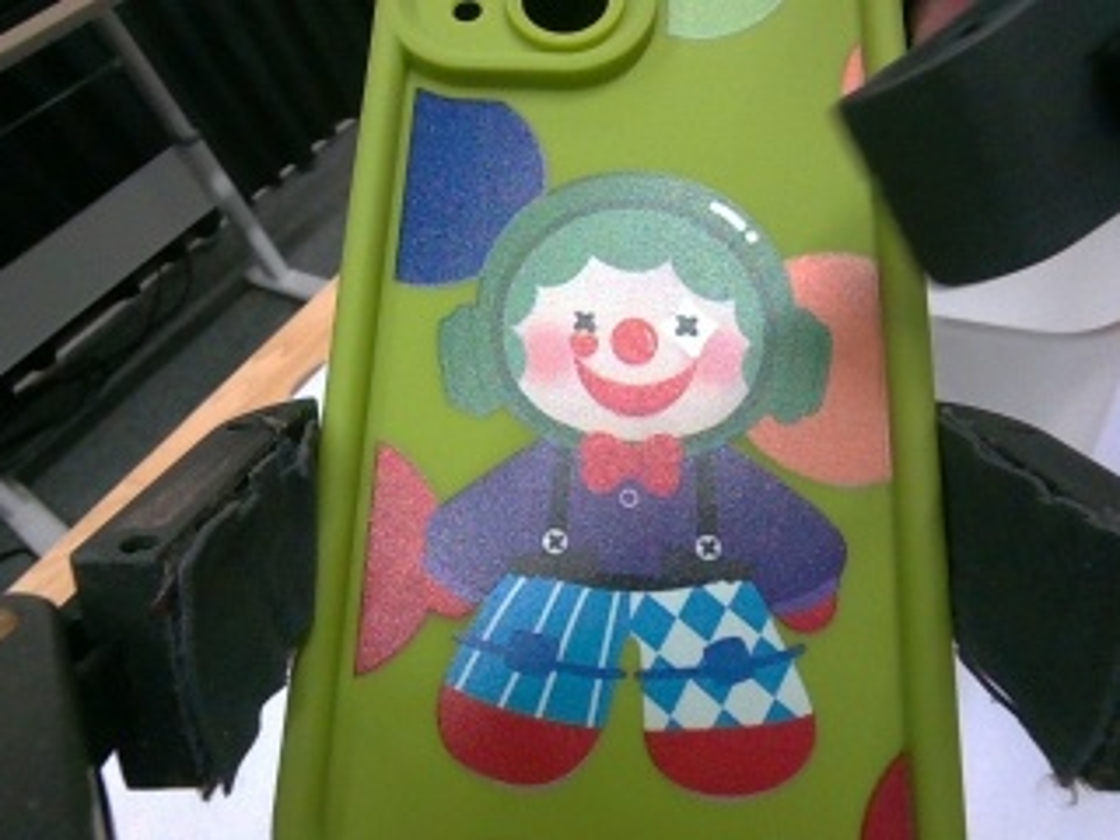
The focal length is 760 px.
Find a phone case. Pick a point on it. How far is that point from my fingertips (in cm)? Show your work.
Where the fingertips would meet: pixel (610, 471), depth ≈ 11.4 cm
Phone case: pixel (631, 649), depth ≈ 8.1 cm
Ahead = object depth − fingertip depth = 8.1 − 11.4 = -3.3 cm
Right of the fingertips ≈ 0.0 cm
Down from the fingertips ≈ 1.7 cm
Total distance = √(ahead² + right² + down²) = √((-3.3)² + 0.0² + 1.7²) = 3.7 cm
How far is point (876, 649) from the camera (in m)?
0.080
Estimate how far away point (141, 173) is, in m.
1.572
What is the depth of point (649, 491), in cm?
8.5
